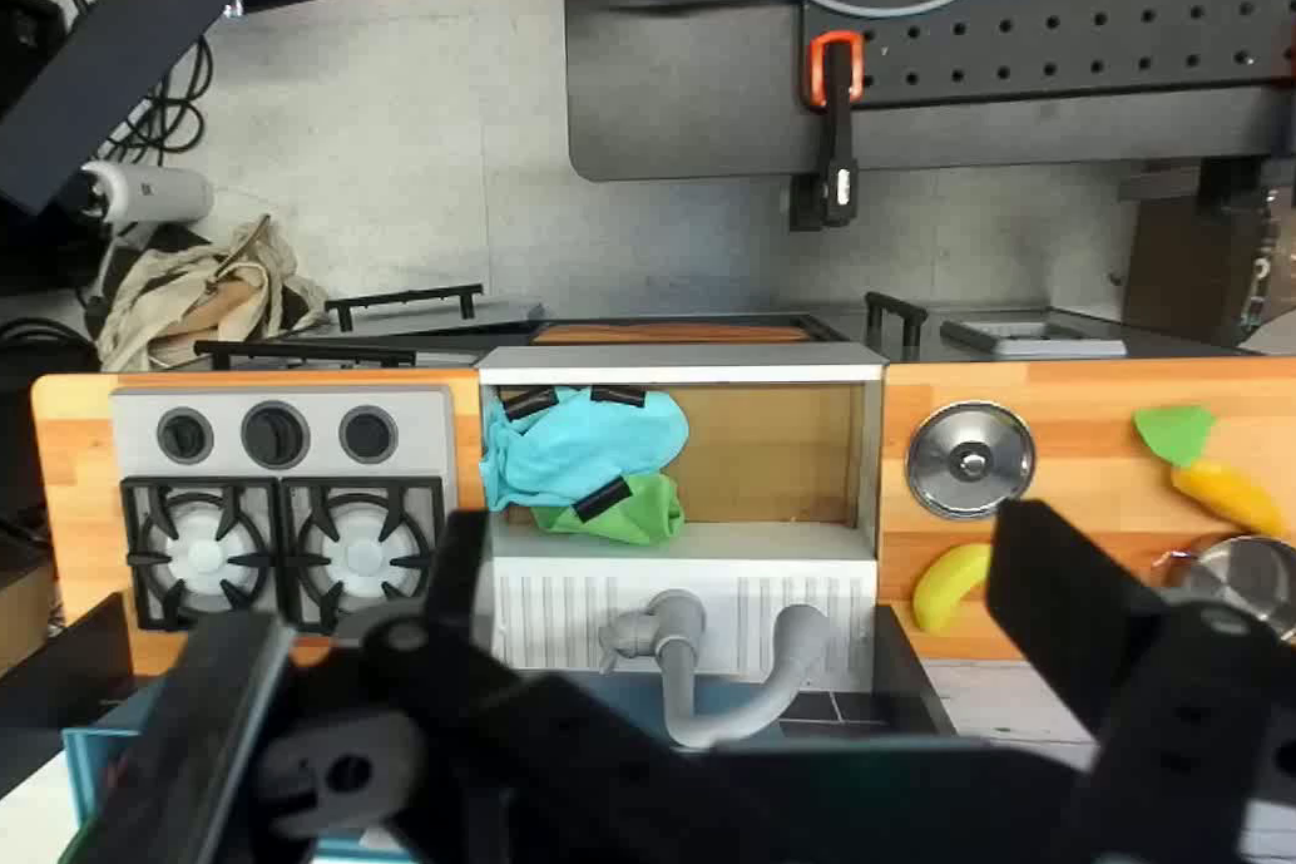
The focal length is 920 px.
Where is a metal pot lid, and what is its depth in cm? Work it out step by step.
Location: (970, 453)
Edges: (906, 460), (1034, 460)
Size in the image = 1034 - 906 = 128 px
Real size ≈ 9.7 cm
Depth = focal length × real size / size in the image = 920 × 9.7 / 128 = 69.7 cm
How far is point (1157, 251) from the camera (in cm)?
117.5
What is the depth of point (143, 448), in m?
0.82
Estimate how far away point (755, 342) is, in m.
0.98
